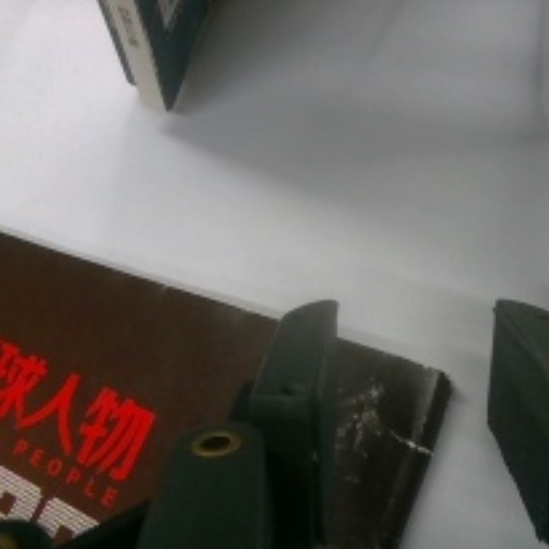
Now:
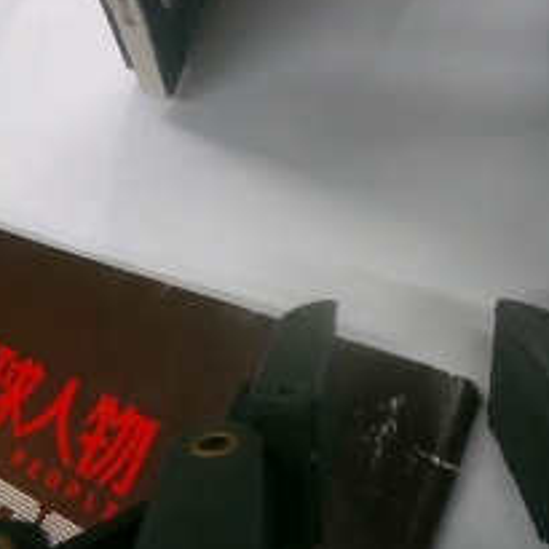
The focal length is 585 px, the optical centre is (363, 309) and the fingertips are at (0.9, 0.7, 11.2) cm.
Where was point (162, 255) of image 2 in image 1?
[160, 258]
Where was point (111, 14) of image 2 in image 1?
[116, 35]
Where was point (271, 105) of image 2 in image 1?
[265, 120]
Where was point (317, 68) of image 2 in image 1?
[309, 86]
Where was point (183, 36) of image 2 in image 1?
[182, 54]
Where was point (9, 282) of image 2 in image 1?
[13, 283]
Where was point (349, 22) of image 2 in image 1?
[340, 44]
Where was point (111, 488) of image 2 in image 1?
[110, 474]
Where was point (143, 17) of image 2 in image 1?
[146, 38]
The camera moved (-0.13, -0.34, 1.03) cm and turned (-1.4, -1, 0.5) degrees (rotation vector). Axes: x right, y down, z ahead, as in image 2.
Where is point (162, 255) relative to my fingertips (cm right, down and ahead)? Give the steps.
Same point in image 1: (160, 258)
Lens distortion: small
Without the rotation = (160, 258) rotated by (1.4, 1, -0.5) degrees = (170, 246)
Shift in y = 246 - 255 = -9 px, too small to triangulate
Estimated depth ≈ 14.8 cm
Right of the camera = (x - centre x) · depth / focal length = (162 - 363) · 14.8 / 585 = -5.1 cm
Down from the camera = (y - centre y) · depth / focal length = (255 - 309) · 14.8 / 585 = -1.4 cm
Offset = (right, down, depth) - fingertips = (-5.1, -1.4, 14.8) - (0.9, 0.7, 11.2) = (-6.0, -2.1, 3.6) cm
Between the fingers? no
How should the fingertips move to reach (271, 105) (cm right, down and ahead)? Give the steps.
Same point in image 1: (265, 120)
Lens distortion: small
Without the rotation = (265, 120) rotated by (1.4, 1, -0.5) degrees = (273, 105)
Shift in x = 273 - 271 = 2 px, too small to triangulate
Estimated depth ≈ 15.5 cm
Right of the camera = (x - centre x) · depth / focal length = (271 - 363) · 15.5 / 585 = -2.4 cm
Down from the camera = (y - centre y) · depth / focal length = (105 - 309) · 15.5 / 585 = -5.4 cm
Offset = (right, down, depth) - fingertips = (-2.4, -5.4, 15.5) - (0.9, 0.7, 11.2) = (-3.3, -6.1, 4.3) cm
Between the fingers? no
